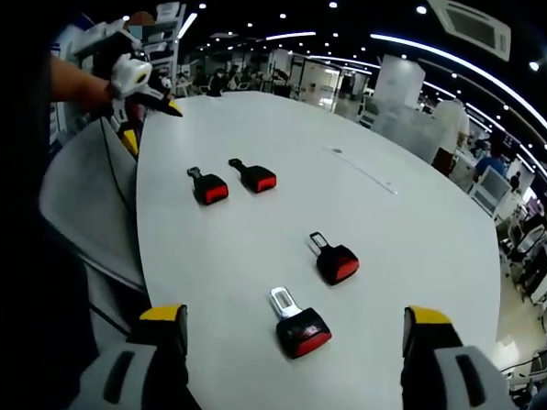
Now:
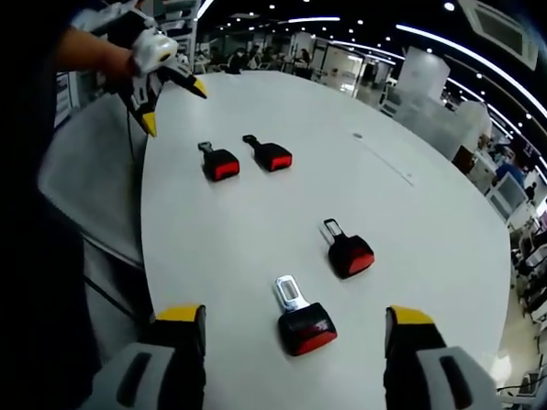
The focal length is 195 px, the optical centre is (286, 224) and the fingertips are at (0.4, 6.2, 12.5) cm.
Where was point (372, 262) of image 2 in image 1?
[357, 268]
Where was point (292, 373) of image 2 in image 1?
[292, 376]
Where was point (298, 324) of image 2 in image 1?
[295, 328]
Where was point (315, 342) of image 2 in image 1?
[312, 343]
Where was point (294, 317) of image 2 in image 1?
[290, 323]
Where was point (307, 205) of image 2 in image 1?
[293, 220]
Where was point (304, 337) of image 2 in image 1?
[301, 340]
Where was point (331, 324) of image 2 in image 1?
[325, 326]
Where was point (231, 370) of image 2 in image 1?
[231, 375]
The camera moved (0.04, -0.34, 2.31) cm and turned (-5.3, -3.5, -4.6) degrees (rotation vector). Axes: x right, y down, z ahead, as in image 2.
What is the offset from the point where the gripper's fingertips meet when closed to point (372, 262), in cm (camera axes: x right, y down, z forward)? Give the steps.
In image 1: (357, 268)
Lens distortion: small
With the camera's turn undone = (357, 268) rotated by (5.3, 3.5, 4.6) degrees = (366, 256)
Shift in x = 366 - 372 = -6 px, too small to triangulate
Depth by eye ≈ 23.7 cm
Right of the camera ≈ 11.3 cm
Down from the camera ≈ 5.1 cm
Offset = (right, down, depth) - fingertips = (11.3, 5.1, 23.7) - (0.4, 6.2, 12.5) = (10.9, -1.1, 11.2) cm
Is that point where the fingertips would close? no
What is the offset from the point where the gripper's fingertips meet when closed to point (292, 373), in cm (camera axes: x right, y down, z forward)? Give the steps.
In image 1: (292, 376)
Lens distortion: noticeable, but triangulation still works here
With the camera's turn undone = (292, 376) rotated by (5.3, 3.5, 4.6) degrees = (292, 350)
Shift in y = 350 - 373 = -23 px
Pixels from centre = 350 - 224 = 126 px
Depth = (focal length · move down - pixels from centre · move ahead) / shift = (195 · (-0.34) - 126 · 2.31) / (-23) = (-66.3 - 291.06) / (-23) = -357.36 / (-23) = 15.5 cm
Right of the camera ≈ 0.6 cm
Down from the camera ≈ 15.2 cm
Offset = (right, down, depth) - fingertips = (0.6, 15.2, 15.5) - (0.4, 6.2, 12.5) = (0.2, 9.0, 3.0) cm
Is that point where the fingertips would close? no
